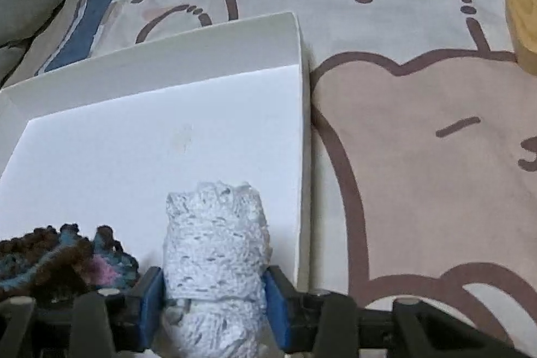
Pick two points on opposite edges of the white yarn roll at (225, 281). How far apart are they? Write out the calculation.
Real span ~ 3.3 cm
Edges: (163, 277), (263, 285)
Span in the image = sqrt((263 - 163)**2 + (285 - 277)**2) = 100 px
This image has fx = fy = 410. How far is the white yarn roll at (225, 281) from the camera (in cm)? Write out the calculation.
Distance from the camera = focal length * real span / span in the image = 410 * 3.3 / 100 = 13.5 cm
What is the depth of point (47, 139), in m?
0.38
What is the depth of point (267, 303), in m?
0.12
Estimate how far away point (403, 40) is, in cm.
28.1
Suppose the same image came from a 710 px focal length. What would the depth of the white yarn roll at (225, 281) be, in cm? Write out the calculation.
Distance from the camera = focal length * real span / span in the image = 710 * 3.3 / 100 = 23.4 cm
